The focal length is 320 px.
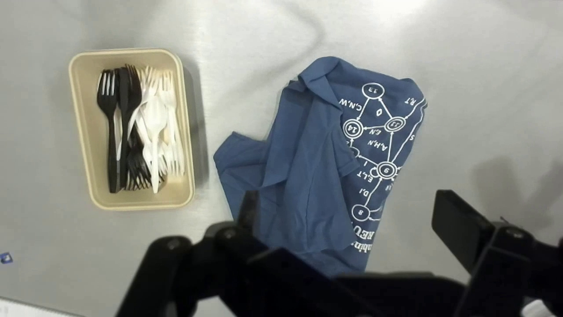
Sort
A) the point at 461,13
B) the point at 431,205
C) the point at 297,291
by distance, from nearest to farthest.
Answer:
the point at 297,291 < the point at 461,13 < the point at 431,205

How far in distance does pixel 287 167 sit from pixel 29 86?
1.333 ft

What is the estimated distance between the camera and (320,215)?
489 mm

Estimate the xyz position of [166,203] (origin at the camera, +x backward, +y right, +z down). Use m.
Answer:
(-0.490, -0.177, 0.067)

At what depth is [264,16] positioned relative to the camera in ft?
1.503

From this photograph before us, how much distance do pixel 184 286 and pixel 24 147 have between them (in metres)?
0.555

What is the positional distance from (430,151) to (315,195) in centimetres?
19.5

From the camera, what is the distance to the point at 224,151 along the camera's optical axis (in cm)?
49.8

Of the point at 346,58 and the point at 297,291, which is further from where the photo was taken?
the point at 346,58

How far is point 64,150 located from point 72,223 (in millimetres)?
123

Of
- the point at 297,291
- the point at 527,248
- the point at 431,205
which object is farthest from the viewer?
the point at 431,205

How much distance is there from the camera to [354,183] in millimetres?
489

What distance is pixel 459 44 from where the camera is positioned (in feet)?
1.517

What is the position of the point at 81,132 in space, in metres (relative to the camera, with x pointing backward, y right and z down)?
(-0.454, -0.283, -0.038)

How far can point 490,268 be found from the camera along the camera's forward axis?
0.294 feet

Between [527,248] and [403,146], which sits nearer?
[527,248]

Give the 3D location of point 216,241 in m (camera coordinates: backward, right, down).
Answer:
(-0.112, -0.023, 0.029)

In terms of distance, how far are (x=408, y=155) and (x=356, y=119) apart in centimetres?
11.5

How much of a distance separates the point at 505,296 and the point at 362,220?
431 millimetres

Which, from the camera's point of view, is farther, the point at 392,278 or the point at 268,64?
the point at 268,64

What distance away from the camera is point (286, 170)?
0.476m

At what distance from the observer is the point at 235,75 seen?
47.9 centimetres

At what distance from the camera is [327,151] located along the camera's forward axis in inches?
18.14
